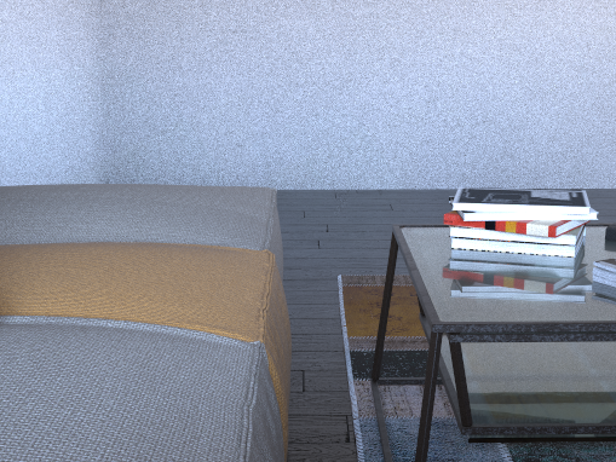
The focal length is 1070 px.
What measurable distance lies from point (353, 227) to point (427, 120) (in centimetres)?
106

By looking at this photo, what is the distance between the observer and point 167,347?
62.3 inches

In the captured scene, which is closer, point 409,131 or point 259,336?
point 259,336

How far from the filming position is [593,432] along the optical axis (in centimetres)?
172

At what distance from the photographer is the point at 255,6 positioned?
508 centimetres

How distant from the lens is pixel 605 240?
222 cm

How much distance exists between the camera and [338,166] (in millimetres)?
5238

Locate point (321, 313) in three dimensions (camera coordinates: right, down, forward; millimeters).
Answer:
(39, 243, 3144)

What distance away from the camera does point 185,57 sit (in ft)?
16.8

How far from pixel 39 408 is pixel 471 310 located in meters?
0.73

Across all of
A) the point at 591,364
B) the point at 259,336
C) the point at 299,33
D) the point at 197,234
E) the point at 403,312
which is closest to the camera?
the point at 259,336

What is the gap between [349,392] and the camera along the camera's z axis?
2505mm

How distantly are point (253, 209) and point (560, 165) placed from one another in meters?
2.79

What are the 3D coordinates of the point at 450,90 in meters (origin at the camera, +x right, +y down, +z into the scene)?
(0.69, -0.68, 5.16)

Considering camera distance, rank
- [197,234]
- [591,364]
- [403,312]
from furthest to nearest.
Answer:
1. [403,312]
2. [197,234]
3. [591,364]

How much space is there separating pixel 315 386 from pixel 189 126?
285 centimetres

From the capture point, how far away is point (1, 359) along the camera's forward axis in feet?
4.70

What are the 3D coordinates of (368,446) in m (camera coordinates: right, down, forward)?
(0.12, 0.44, 2.17)

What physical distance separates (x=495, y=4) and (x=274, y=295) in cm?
337

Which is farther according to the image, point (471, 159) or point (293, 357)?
point (471, 159)

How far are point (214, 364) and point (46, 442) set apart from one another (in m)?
0.39

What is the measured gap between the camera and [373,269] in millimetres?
3675

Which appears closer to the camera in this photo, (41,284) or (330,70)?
(41,284)
